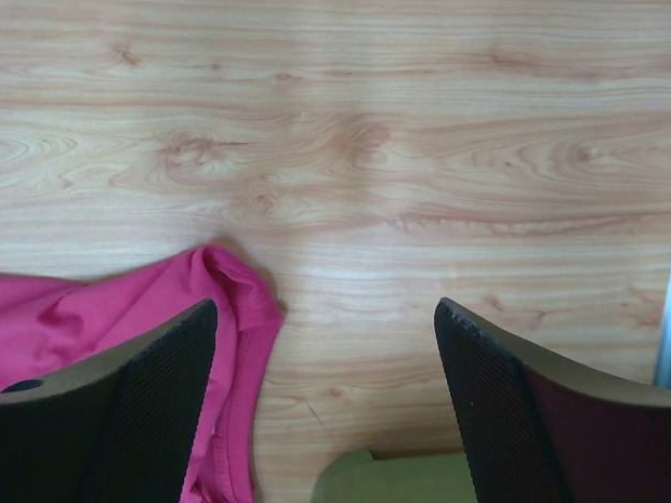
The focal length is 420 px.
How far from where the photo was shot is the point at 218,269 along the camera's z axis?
0.923 ft

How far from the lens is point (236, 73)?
270 mm

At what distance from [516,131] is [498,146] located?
1.6cm

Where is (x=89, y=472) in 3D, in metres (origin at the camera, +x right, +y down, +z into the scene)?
(-0.042, 0.037, 0.069)

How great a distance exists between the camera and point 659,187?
12.15 inches

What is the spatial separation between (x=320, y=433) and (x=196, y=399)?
0.782 ft

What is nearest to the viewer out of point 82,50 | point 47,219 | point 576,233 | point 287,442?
point 82,50

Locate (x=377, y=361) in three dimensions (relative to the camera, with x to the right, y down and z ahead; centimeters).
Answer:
(3.2, 8.5, 32.5)

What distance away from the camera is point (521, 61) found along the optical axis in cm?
28.1

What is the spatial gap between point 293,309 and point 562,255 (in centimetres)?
20.5

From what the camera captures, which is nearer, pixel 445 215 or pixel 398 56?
pixel 398 56

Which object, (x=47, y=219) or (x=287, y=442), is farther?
(x=287, y=442)

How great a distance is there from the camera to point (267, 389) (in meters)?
0.324

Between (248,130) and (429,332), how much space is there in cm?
19.8

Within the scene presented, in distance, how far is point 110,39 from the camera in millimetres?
259

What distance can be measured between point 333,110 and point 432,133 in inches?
2.73

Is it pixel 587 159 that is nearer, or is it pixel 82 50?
pixel 82 50

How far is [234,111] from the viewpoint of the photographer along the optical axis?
27.5 cm

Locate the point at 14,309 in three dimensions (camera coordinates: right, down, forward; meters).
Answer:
(-0.219, 0.040, 0.279)

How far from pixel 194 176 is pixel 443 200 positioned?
17.4cm

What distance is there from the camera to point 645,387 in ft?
0.232

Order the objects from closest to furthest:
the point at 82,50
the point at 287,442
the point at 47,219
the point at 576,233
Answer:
the point at 82,50 < the point at 47,219 < the point at 576,233 < the point at 287,442

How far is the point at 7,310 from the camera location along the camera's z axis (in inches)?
11.12
